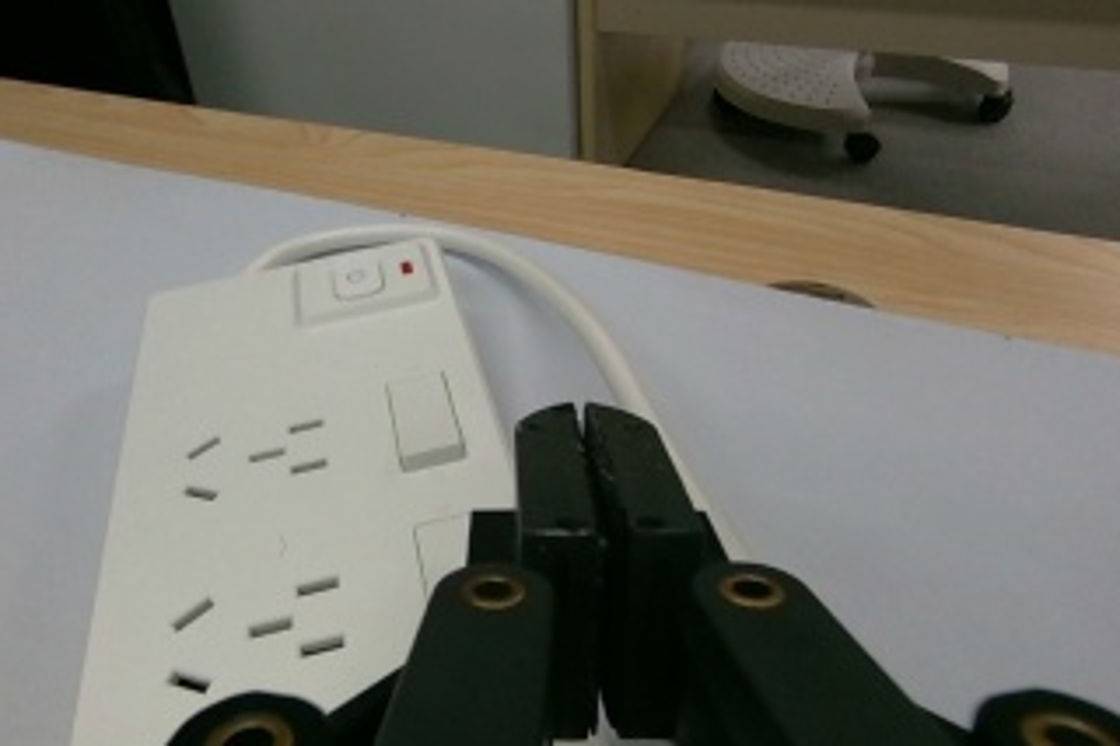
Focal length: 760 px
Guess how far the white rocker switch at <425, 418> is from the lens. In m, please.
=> 0.168 meters
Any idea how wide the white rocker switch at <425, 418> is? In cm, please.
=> 1.2 centimeters
